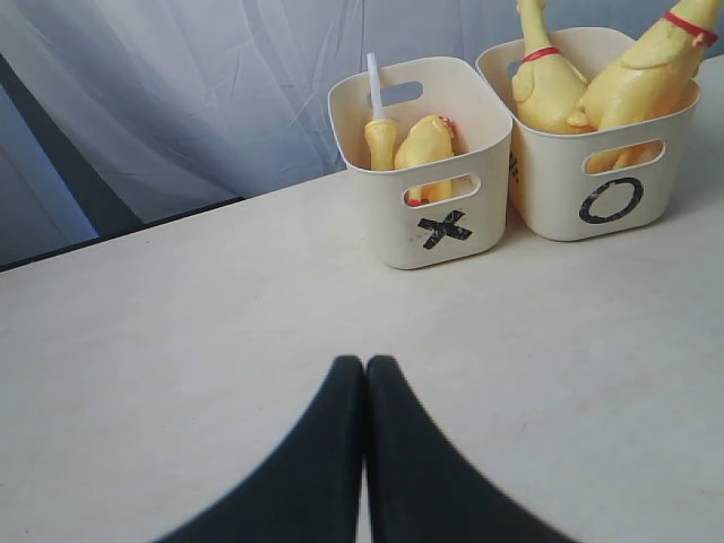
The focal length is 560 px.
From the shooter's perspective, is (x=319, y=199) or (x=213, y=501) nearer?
(x=213, y=501)

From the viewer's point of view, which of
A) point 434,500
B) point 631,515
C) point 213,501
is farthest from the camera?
point 213,501

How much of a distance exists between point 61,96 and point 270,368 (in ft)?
2.071

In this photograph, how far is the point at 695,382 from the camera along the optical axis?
47.3cm

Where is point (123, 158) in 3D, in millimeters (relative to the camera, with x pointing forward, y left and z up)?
(1015, 429, 158)

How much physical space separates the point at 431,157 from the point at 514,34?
1.193 ft

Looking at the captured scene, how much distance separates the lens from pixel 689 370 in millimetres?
483

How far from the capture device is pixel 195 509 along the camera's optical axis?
46.7 cm

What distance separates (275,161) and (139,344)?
17.44 inches

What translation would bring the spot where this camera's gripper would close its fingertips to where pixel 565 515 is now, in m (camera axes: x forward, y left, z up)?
(0.293, -0.148, -0.166)

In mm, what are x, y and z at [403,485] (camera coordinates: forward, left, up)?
(71, -5, -30)

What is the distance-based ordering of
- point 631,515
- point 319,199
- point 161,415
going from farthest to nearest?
point 319,199 > point 161,415 > point 631,515

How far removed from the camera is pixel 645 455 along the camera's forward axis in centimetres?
43.5

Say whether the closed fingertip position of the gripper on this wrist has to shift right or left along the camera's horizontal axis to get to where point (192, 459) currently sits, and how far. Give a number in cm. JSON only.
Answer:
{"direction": "left", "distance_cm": 15.2}

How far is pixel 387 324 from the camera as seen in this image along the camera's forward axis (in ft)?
1.910

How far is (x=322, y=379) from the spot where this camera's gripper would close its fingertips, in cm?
43.6

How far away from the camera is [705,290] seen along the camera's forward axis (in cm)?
54.6

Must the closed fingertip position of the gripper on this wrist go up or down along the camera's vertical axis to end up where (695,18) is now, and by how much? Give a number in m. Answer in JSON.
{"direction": "up", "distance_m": 0.232}

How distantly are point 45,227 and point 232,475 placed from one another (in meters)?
0.899

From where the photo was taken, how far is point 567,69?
64.4 cm

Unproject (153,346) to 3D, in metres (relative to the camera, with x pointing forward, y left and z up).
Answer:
(0.619, 0.229, -0.111)

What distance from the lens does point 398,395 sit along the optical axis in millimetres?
97

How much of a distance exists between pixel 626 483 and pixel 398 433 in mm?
418

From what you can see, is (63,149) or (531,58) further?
(63,149)

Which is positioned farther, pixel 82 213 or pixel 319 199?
pixel 82 213

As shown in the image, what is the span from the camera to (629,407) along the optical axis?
46.7 cm

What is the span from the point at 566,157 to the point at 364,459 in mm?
519
